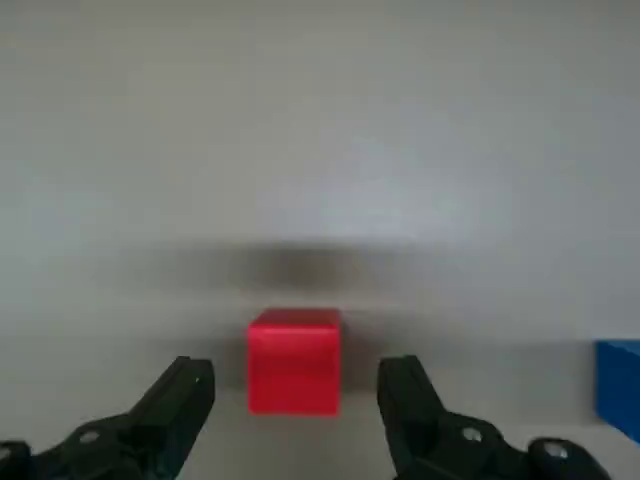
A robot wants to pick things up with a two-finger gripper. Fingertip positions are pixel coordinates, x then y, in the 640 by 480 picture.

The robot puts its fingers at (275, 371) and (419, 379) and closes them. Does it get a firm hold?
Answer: No

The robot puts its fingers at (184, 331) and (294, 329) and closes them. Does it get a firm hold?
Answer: No

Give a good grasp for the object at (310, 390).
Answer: [[242, 352], [356, 353]]

